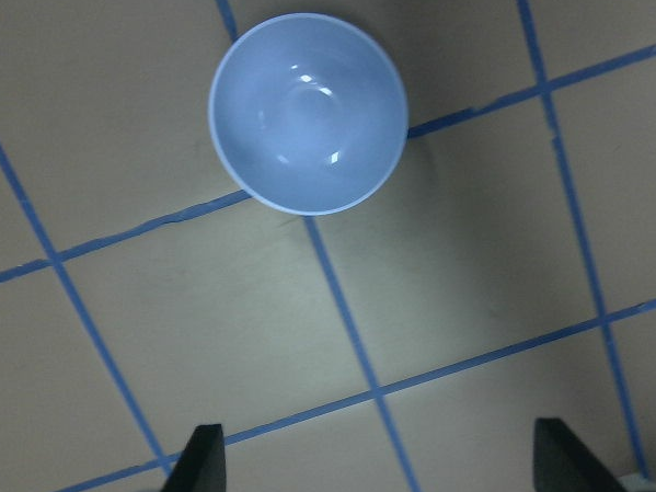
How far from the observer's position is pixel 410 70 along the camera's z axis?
1.468ft

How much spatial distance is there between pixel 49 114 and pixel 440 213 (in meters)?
0.363

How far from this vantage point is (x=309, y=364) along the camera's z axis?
51.4 cm

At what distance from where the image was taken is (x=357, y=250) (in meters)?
0.485

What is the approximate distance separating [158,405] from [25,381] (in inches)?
5.28

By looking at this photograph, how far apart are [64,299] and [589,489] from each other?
0.496 m

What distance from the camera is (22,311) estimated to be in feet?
1.634

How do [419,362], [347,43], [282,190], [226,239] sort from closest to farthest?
[347,43] → [282,190] → [226,239] → [419,362]

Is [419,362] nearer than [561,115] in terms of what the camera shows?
No

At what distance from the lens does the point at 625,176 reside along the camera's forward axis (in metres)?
0.470

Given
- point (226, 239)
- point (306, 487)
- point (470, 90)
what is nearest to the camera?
point (470, 90)

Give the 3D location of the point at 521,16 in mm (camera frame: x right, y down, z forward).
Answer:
(167, -197, 436)

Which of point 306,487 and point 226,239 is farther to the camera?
point 306,487

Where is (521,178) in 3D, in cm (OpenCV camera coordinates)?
(18.0, -6.3, 46.9)

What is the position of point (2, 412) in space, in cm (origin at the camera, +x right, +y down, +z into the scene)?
(-33.5, 17.2, 52.5)

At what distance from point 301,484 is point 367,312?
21.0cm

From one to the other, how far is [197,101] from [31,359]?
30.8 centimetres

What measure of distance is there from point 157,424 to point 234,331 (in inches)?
5.31

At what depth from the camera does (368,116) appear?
0.439 meters

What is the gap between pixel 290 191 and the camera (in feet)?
1.398

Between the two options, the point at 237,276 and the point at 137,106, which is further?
the point at 237,276

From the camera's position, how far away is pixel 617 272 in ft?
1.615

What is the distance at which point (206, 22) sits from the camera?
435 mm
